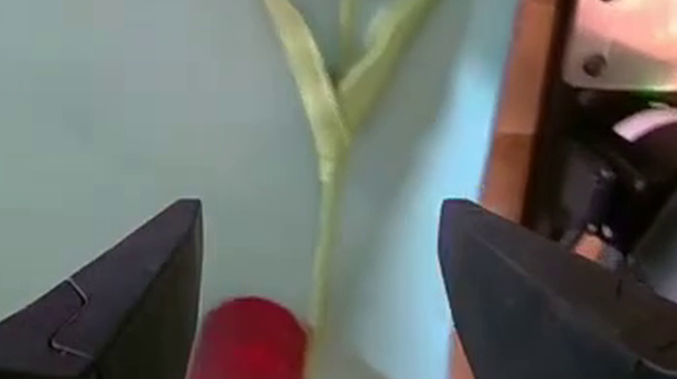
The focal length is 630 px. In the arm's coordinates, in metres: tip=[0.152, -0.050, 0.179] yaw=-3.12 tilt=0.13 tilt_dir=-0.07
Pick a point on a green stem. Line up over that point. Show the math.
Green stem: at (347, 59)
Spot straight below the gripper: (356, 27)
Offset right in the image ≈ -0.003 m
Offset up in the image ≈ -0.014 m
Image right, in the arm's axes = (cos(yaw), sin(yaw)) = (cos(-3.12), sin(-3.12)) = (-1.000, -0.022)
Image up, in the arm's axes = (-sin(yaw), cos(yaw)) = (0.022, -1.000)
Move = offset right · image right + offset up · image up = -0.003 · (-1.000, -0.022) + (-0.014) · (0.022, -1.000) = (0.003, 0.014) m
Goal = tip + move = (0.152, -0.050) + (0.003, 0.014) = (0.155, -0.036) m
Length of the move = √(0.003² + 0.014²) = 0.014 m
Lined up before the move (within 0.02 m)? 0.014 < 0.02, so yes
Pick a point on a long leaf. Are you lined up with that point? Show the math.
Long leaf: at (308, 68)
Spot straight below the gripper: (356, 27)
Offset right in the image ≈ -0.020 m
Offset up in the image ≈ -0.018 m
Image right, in the arm's axes = (cos(yaw), sin(yaw)) = (cos(-3.12), sin(-3.12)) = (-1.000, -0.022)
Image up, in the arm's axes = (-sin(yaw), cos(yaw)) = (0.022, -1.000)
Move = offset right · image right + offset up · image up = -0.020 · (-1.000, -0.022) + (-0.018) · (0.022, -1.000) = (0.020, 0.018) m
Goal = tip + move = (0.152, -0.050) + (0.020, 0.018) = (0.172, -0.032) m
Length of the move = √(0.020² + 0.018²) = 0.027 m
Lined up (within 0.02 m)? 0.027 ≥ 0.02, so no
